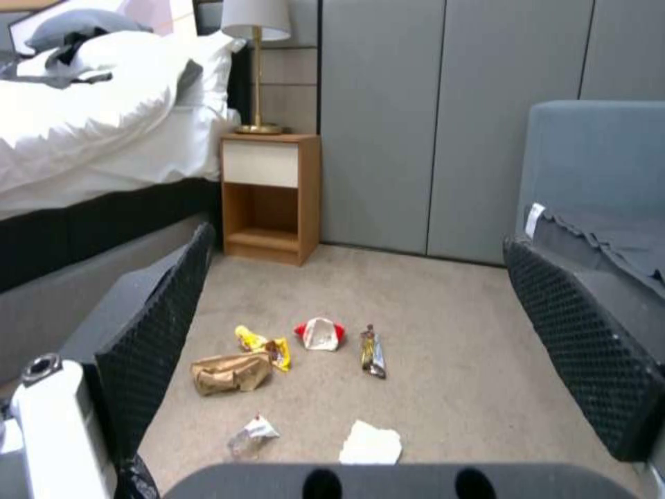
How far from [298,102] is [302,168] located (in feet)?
1.170

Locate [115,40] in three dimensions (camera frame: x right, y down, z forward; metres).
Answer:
(-0.787, -0.575, 1.205)

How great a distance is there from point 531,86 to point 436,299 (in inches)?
32.58

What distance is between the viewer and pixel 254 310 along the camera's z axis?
1.203 metres

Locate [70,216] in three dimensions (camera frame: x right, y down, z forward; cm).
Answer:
(-74.2, -7.8, 94.3)

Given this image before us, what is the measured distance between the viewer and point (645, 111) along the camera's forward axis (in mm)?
1179

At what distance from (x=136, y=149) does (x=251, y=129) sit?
516mm

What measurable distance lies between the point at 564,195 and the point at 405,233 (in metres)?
0.689

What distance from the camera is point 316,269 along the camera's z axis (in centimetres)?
153.4

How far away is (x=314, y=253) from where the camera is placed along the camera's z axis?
5.594 ft

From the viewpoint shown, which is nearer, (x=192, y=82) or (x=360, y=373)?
(x=360, y=373)

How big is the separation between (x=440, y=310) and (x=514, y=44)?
0.936 metres

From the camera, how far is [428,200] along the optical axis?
167.1 centimetres

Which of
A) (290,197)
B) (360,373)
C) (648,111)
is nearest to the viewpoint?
(360,373)

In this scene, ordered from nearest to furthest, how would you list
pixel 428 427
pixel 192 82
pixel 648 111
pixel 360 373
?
1. pixel 428 427
2. pixel 360 373
3. pixel 648 111
4. pixel 192 82

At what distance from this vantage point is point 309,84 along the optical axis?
1644 mm

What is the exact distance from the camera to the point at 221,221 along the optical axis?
1667mm

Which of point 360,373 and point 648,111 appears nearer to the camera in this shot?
point 360,373

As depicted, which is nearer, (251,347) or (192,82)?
(251,347)

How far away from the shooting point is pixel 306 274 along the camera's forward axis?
1.486m

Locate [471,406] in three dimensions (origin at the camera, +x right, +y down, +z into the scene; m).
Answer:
(0.338, 0.283, 0.834)

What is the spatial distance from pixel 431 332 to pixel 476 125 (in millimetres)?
831

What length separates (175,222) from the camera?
1353 millimetres
